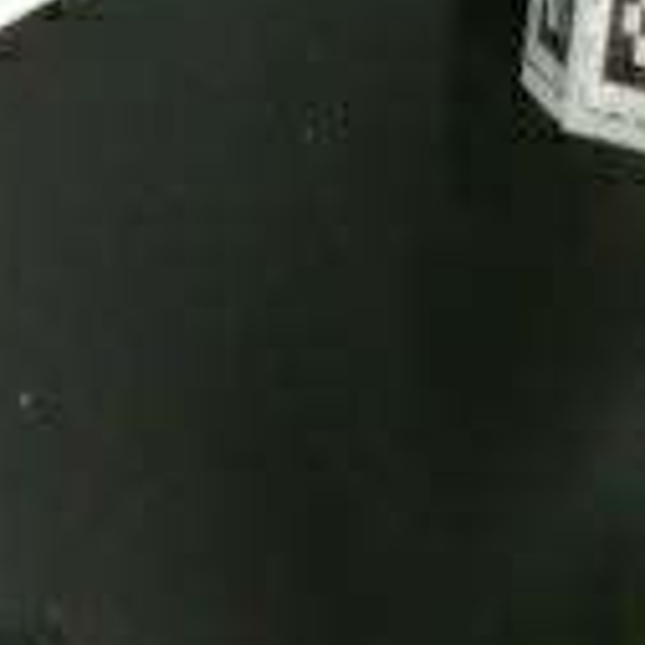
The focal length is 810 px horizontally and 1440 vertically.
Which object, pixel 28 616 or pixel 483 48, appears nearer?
pixel 483 48

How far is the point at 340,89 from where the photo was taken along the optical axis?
0.160 m

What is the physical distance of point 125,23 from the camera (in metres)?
0.159

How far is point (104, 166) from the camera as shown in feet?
0.536

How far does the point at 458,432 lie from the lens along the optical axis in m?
0.172

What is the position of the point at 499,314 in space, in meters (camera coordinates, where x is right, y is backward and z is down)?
(0.037, -0.167, -0.001)

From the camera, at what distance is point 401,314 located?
168 mm

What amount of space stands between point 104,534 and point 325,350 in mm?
52

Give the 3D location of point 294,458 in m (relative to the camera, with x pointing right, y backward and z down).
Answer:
(-0.006, -0.173, 0.016)

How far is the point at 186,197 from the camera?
16.4 cm

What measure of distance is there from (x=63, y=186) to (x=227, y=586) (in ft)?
0.192

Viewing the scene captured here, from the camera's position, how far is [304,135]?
162 millimetres

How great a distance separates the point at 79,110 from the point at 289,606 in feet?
0.241

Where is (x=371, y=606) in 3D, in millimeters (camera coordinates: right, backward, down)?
(11, -178, 35)

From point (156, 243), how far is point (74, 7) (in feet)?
0.099

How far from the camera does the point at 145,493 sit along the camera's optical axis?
6.87 inches

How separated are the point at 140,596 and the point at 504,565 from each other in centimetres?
7.9

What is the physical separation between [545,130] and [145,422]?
0.089 meters

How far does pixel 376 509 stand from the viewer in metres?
0.175
